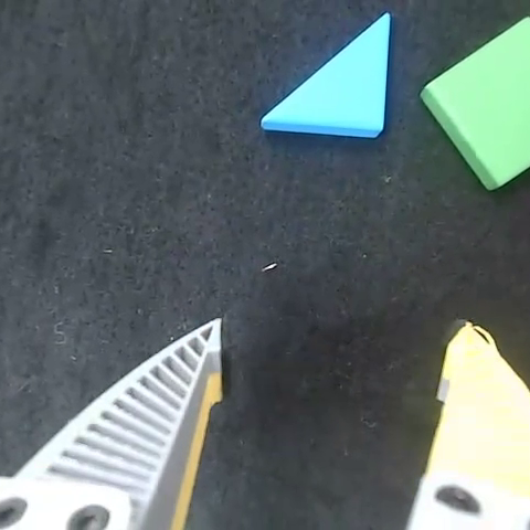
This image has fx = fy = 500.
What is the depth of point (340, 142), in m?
0.148
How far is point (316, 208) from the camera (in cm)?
14.7
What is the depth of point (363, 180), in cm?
14.7
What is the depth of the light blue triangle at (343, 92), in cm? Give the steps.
Real size ≈ 2.5 cm
Endpoints: (321, 66), (379, 134)
Apparent size = sqrt((379 - 321)^2 + (134 - 66)^2) = 89 px
Distance from the camera = focal length * real size / apparent size = 500 * 2.5 / 89 = 14.0 cm
